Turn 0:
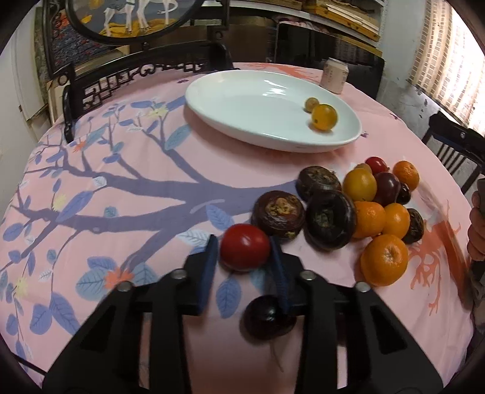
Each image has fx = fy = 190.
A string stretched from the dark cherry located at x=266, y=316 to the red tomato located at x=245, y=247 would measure 1.7 in.
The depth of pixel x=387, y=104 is 42.3 in.
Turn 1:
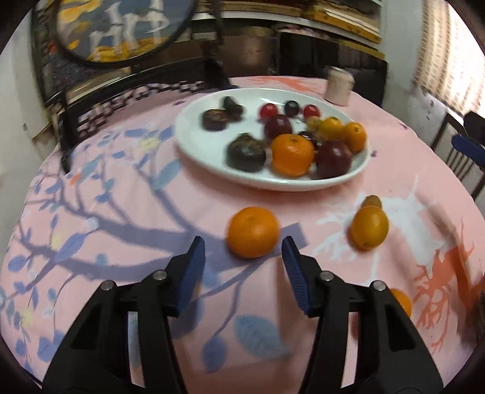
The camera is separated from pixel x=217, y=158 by 8.0 in.
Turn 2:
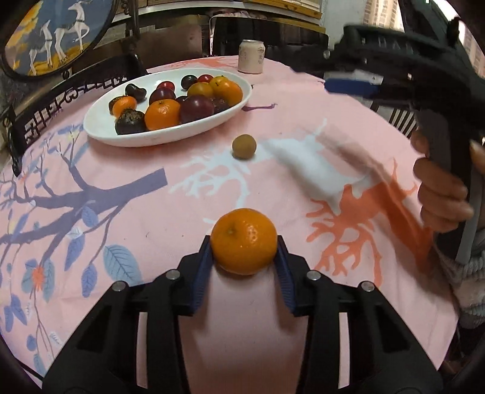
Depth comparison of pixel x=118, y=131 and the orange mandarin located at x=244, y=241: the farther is pixel x=118, y=131.
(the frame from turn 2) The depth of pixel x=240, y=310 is 3.9 in.
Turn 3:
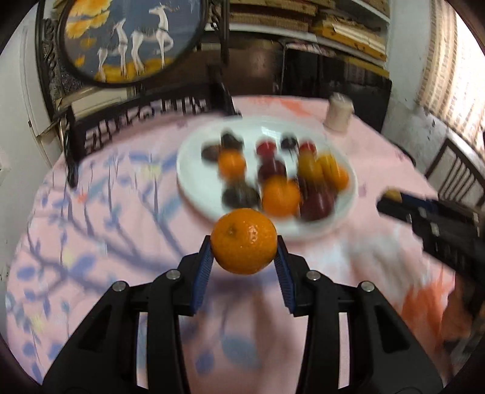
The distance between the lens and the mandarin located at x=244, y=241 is 3.8 in.
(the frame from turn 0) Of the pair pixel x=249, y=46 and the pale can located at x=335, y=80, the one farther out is pixel x=249, y=46.
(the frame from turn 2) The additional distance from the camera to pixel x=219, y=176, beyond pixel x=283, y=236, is 1.3 in.
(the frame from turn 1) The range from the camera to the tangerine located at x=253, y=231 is 4.6 in.
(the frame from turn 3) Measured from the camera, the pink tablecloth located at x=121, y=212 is 8.2 in away.
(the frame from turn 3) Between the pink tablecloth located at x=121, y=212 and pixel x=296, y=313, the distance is 9.2 in.
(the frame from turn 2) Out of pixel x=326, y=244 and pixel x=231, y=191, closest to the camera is pixel x=326, y=244.
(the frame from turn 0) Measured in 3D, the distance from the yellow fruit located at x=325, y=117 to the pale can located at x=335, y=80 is 10.3 in.
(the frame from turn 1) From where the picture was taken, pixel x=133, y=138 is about 9.7 in away.
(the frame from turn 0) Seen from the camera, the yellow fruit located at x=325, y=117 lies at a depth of 8.5 in.
